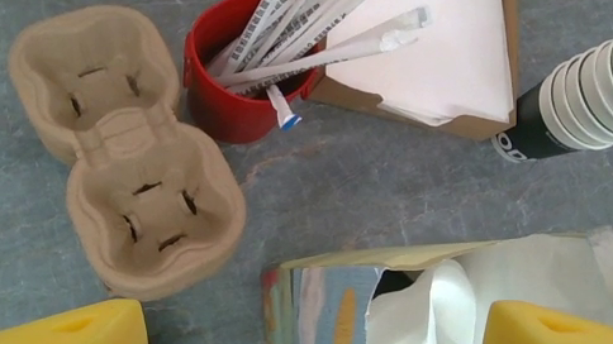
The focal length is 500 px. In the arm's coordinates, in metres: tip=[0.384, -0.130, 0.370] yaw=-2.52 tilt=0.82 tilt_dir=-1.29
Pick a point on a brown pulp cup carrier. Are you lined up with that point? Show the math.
Brown pulp cup carrier: at (124, 163)
Spot straight below the gripper: (177, 305)
Gap right in the picture: about -0.048 m
Gap up in the picture: about 0.095 m
Picture right, in the arm's axes = (cos(yaw), sin(yaw)) = (cos(-2.52), sin(-2.52)) = (-0.813, -0.582)
Picture up, in the arm's axes = (-sin(yaw), cos(yaw)) = (0.582, -0.813)
Move = gap right * picture right + gap up * picture up = -0.048 * (-0.813, -0.582) + 0.095 * (0.582, -0.813) = (0.094, -0.049) m
New position = tip + move = (0.384, -0.130) + (0.094, -0.049) = (0.478, -0.179) m
Length of the move = sqrt(0.094^2 + (-0.049)^2) = 0.106 m
Lined up (within 0.02 m)? 0.106 >= 0.02, so no
